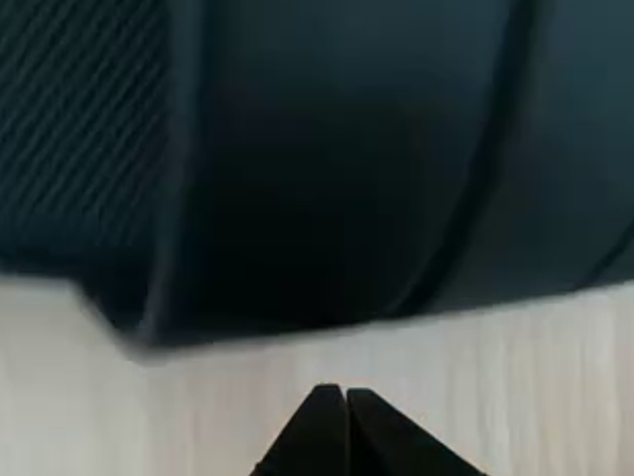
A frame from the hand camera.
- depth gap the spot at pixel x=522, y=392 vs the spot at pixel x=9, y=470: 51 mm
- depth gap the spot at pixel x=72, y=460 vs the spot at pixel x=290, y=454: 202 mm
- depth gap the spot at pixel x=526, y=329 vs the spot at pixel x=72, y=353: 48 mm
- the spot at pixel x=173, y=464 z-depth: 292 mm
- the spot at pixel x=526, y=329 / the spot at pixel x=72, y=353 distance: 205 mm
